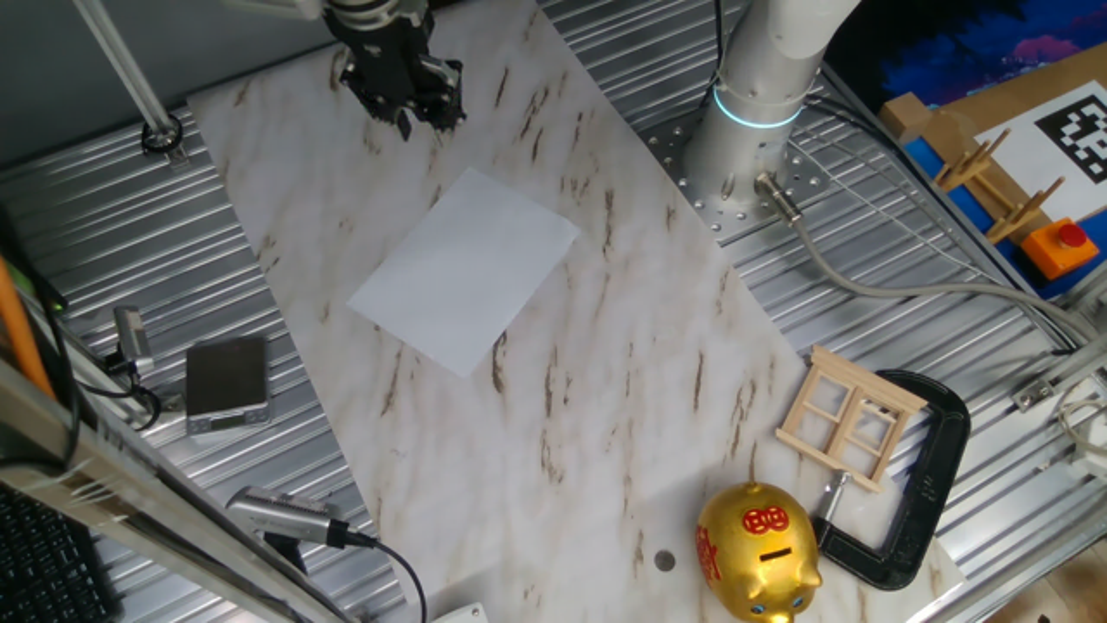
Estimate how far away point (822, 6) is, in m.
0.894
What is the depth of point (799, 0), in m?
0.878
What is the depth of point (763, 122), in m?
1.069
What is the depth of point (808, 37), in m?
0.937
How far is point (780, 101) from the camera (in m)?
1.033
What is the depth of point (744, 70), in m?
1.011
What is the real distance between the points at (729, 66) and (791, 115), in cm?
11.3
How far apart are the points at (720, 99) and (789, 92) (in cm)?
10.1
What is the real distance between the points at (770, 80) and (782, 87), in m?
0.021
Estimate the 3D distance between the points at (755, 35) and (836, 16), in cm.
9.5
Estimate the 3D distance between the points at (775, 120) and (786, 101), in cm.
3.7
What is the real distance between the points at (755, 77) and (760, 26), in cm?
7.2
